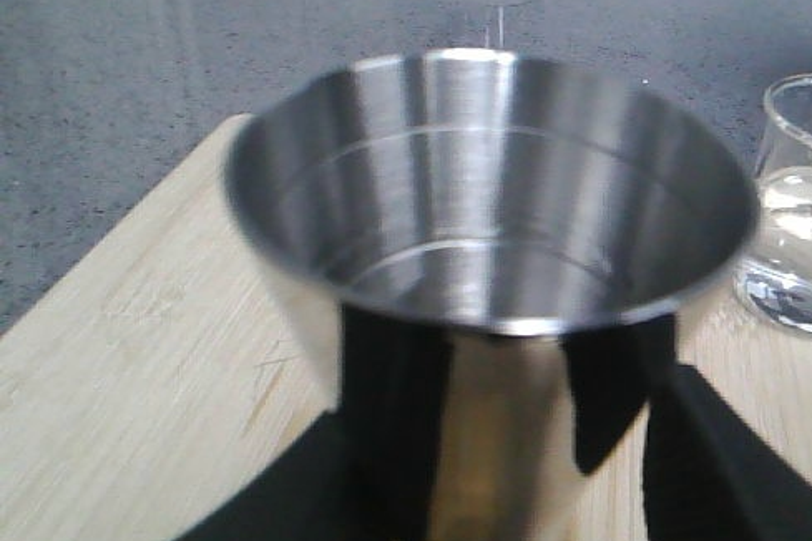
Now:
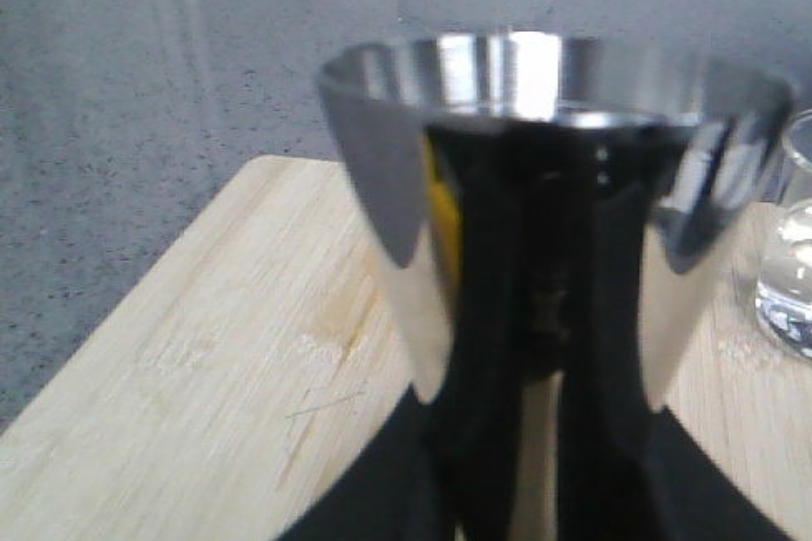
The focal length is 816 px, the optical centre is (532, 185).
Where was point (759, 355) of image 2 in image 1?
[734, 321]
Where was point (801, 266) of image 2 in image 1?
[781, 234]
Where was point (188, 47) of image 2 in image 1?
[171, 9]
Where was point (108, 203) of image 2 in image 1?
[83, 157]
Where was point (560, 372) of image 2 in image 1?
moved
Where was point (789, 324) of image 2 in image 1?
[767, 293]
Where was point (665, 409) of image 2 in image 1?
moved
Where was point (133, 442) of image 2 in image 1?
[97, 386]
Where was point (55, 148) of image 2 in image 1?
[31, 102]
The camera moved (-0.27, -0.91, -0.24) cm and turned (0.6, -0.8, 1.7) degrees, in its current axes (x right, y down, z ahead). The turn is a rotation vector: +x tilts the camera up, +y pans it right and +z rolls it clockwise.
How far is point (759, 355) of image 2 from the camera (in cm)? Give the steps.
Same point in image 1: (734, 321)
Lens distortion: small
Without the rotation = (734, 321) rotated by (-0.6, 0.8, -1.7) degrees = (751, 324)
Disparity in y = 324 - 355 = -31 px
Pixels from centre = 324 - 185 = 139 px
Depth = (focal length · move down - pixels from centre · move ahead) / disparity = (816 · (-0.91) - 139 · (-0.24)) / (-31) = (-742.56 - (-33.36)) / (-31) = -709.2 / (-31) = 22.9 cm
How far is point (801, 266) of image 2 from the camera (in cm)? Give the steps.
Same point in image 1: (781, 234)
Lens distortion: small
Without the rotation = (781, 234) rotated by (-0.6, 0.8, -1.7) degrees = (795, 235)
Disparity in y = 235 - 266 = -31 px
Pixels from centre = 235 - 185 = 50 px
Depth = (focal length · move down - pixels from centre · move ahead) / disparity = (816 · (-0.91) - 50 · (-0.24)) / (-31) = (-742.56 - (-12)) / (-31) = -730.56 / (-31) = 23.6 cm
